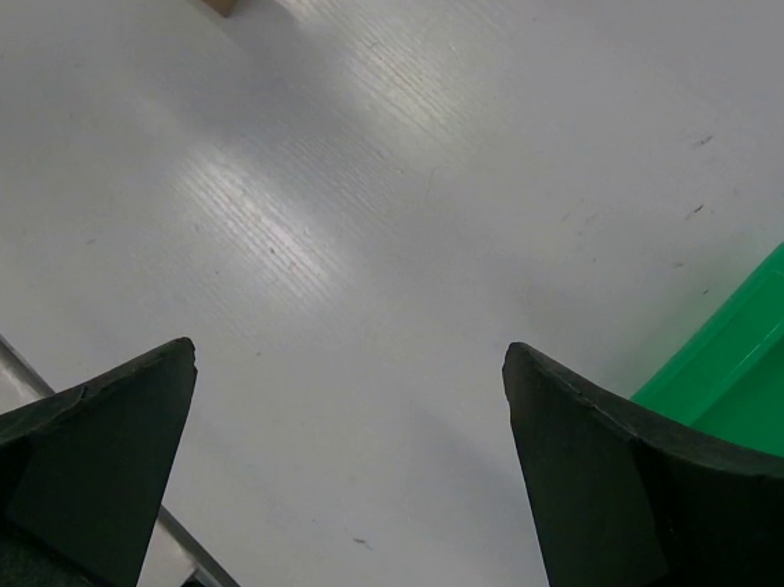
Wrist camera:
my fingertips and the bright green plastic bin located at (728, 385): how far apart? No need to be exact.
approximately 20 centimetres
